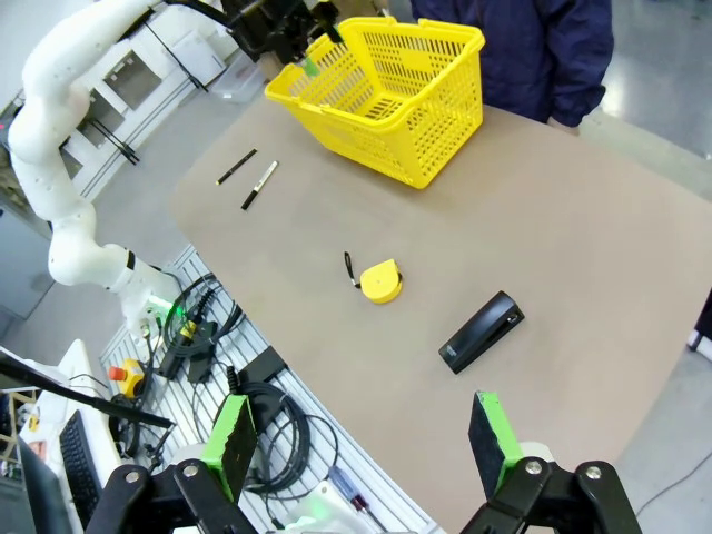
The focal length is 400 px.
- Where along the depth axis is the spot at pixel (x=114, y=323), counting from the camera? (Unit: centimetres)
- About 246.5 centimetres.
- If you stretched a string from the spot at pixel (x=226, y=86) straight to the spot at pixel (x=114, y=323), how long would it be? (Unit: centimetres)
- About 223.5 centimetres.
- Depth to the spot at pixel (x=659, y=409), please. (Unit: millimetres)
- About 1004 millimetres.
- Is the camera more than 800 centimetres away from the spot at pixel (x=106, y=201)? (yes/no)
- No.
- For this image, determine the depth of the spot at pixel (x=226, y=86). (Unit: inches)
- About 126.9 inches.
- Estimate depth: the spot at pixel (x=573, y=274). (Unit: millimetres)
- About 495 millimetres.
